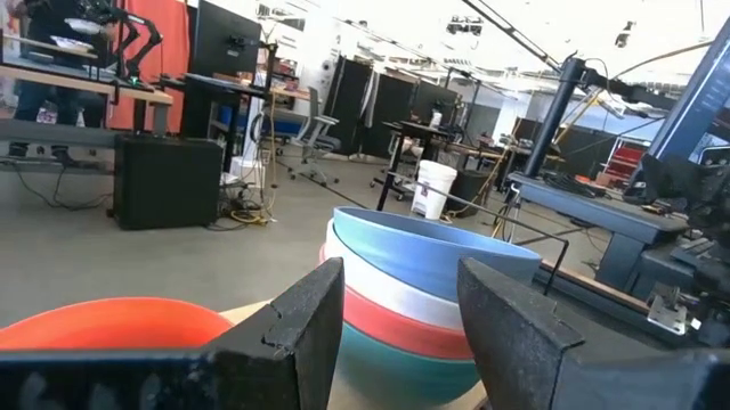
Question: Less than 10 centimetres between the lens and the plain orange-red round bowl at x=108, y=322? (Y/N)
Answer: N

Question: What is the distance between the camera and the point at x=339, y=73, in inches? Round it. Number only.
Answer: 218

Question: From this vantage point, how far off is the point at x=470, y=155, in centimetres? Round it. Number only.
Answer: 516

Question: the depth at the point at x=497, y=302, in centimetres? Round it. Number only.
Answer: 8

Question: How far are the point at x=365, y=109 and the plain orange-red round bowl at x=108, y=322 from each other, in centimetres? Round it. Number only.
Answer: 591

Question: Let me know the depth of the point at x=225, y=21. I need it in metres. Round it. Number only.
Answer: 2.80

